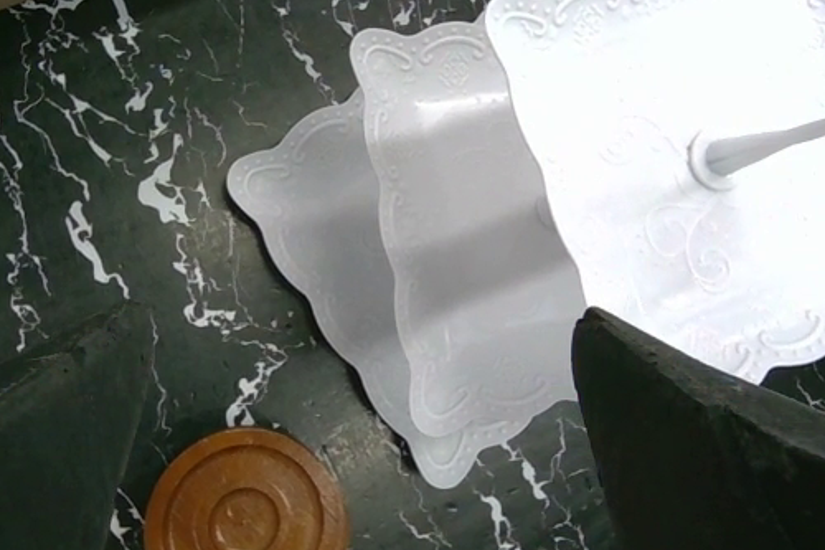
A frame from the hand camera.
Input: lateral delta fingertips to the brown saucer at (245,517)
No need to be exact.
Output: Left: 3 inches.
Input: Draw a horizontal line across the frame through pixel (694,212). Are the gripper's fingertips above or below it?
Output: Below.
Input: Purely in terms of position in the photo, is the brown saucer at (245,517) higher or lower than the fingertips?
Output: Lower.
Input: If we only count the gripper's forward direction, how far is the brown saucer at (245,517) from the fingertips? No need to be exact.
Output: ~2 inches.
